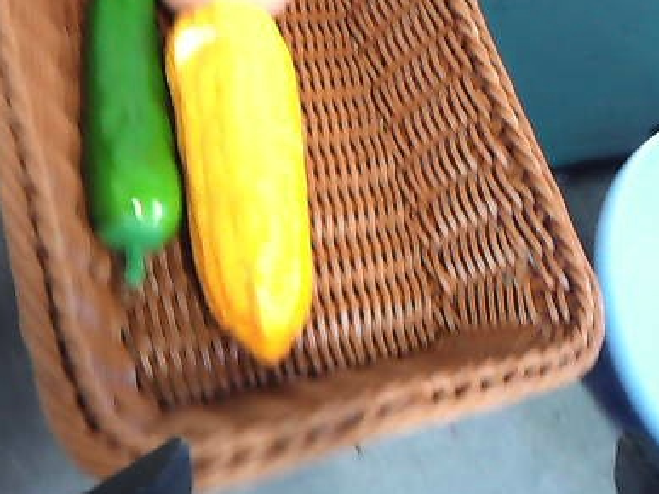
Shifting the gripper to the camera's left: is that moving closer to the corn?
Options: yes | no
yes
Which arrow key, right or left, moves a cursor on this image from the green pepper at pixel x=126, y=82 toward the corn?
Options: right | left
right
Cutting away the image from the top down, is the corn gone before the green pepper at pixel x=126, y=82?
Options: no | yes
no
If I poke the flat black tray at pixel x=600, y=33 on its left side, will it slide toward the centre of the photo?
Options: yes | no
no
